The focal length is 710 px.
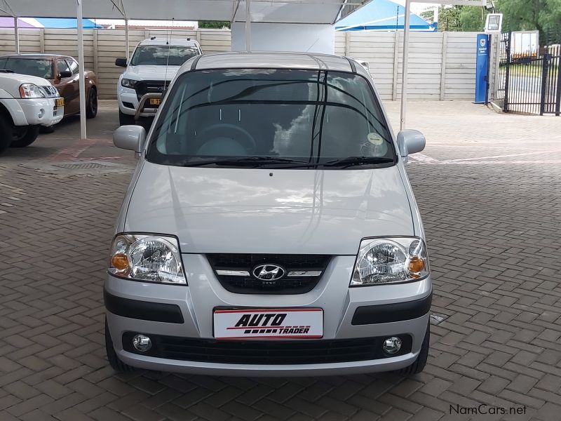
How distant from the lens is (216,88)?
176 inches

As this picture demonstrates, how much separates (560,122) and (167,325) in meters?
17.3

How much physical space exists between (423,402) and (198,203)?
1.47 metres

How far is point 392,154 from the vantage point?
4.11m

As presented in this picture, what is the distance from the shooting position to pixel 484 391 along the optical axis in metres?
3.57

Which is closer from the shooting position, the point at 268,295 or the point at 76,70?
the point at 268,295

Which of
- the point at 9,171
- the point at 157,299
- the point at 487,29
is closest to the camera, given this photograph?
the point at 157,299

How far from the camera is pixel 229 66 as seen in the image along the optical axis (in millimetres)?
4578

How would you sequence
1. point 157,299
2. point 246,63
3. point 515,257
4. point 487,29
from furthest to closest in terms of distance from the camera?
1. point 487,29
2. point 515,257
3. point 246,63
4. point 157,299

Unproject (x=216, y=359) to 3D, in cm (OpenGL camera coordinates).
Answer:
(-29, -66, -316)

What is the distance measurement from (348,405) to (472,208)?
5.01m

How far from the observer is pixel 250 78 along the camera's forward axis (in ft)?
14.8

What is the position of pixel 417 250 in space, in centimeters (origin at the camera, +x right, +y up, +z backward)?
(64, -19, -332)

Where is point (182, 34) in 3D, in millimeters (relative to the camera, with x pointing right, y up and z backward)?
(-3364, 6064, -24422)

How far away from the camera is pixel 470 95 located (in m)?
25.6

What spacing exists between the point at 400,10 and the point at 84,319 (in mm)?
28006

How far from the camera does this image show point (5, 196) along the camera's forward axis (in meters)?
8.34

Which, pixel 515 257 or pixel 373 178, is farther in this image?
pixel 515 257

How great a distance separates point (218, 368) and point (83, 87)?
11.8 metres

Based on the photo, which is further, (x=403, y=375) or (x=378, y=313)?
(x=403, y=375)

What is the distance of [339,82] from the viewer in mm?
4531

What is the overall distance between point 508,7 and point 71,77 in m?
48.3

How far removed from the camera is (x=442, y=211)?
7801mm
